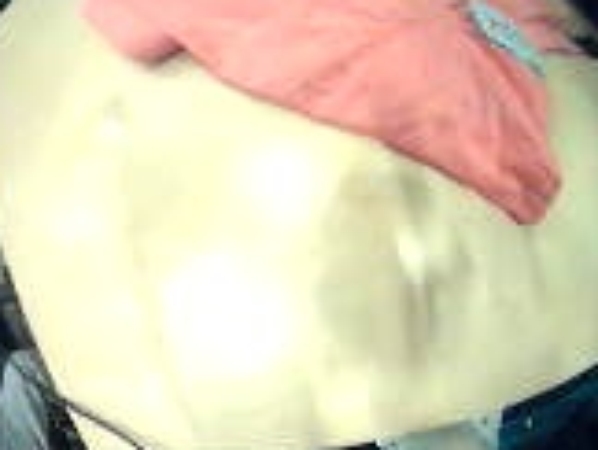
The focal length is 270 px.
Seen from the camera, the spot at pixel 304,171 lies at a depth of 21.3 centimeters.
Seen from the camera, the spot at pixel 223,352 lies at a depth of 20.6 centimeters.
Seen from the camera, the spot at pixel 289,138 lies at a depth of 21.5 centimeters.
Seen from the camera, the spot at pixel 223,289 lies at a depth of 20.9 centimeters.
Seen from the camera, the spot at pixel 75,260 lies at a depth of 22.1 centimeters.
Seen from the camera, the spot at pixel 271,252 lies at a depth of 21.0 centimeters.
